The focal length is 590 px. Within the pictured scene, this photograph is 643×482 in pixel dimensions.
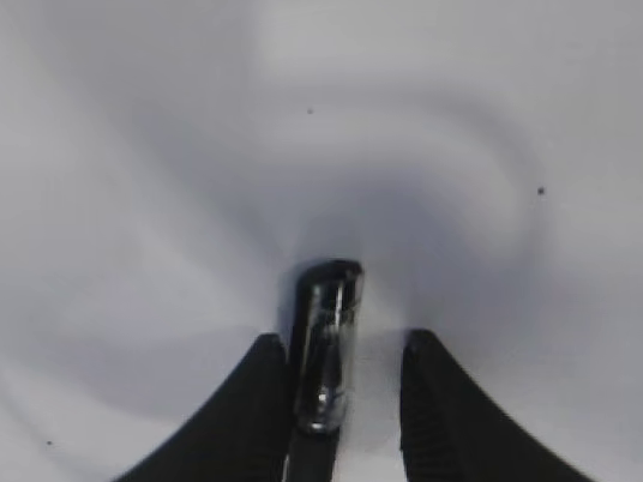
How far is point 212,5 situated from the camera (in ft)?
0.33

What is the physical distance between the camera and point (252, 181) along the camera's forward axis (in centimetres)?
11.3

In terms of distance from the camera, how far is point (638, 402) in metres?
0.11

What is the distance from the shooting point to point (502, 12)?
0.297 feet

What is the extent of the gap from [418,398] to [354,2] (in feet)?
0.22

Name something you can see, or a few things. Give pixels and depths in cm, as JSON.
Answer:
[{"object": "pen", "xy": [325, 365], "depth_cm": 11.2}]

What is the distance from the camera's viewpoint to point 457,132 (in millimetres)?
99

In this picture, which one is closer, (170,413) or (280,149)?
(280,149)

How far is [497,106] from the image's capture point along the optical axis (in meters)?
0.10

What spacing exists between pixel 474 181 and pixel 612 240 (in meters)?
0.03

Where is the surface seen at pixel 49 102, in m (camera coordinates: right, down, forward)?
(-0.053, -0.027, 0.117)

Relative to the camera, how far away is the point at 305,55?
10.1 cm

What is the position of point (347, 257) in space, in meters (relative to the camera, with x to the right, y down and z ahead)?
(0.005, 0.003, 0.115)

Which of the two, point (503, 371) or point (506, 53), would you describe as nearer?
point (506, 53)

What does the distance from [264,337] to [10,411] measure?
8.5cm

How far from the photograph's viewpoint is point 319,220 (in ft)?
0.37

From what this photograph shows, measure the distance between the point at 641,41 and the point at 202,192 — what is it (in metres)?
0.08

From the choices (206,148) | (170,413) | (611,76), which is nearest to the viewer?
(611,76)
